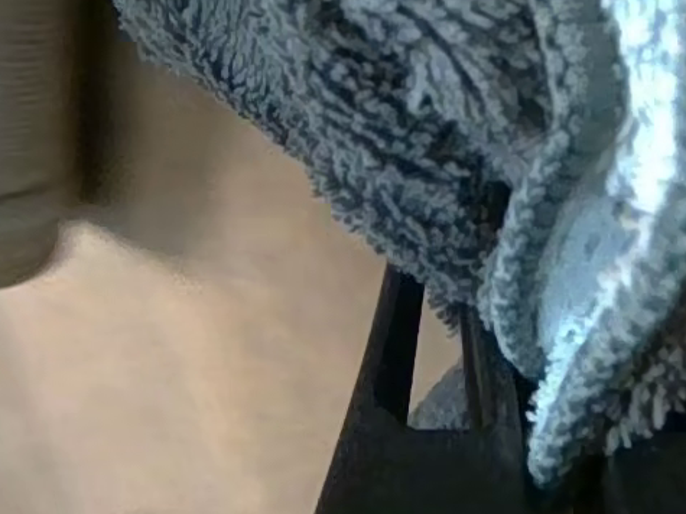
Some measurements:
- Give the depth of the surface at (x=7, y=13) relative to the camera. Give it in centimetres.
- Approx. 21.2 cm
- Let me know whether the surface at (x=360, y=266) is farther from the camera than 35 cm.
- No
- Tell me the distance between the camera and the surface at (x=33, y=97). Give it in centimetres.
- Approx. 23.3 cm
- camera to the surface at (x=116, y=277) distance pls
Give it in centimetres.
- Approx. 30.6 cm
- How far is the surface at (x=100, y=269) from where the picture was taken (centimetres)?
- Approx. 31.2 cm
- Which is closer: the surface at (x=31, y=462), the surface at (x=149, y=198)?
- The surface at (x=149, y=198)
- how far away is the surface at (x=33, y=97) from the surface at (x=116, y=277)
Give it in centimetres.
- Approx. 8.7 cm
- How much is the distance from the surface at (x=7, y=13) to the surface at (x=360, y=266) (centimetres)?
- Approx. 9.7 cm
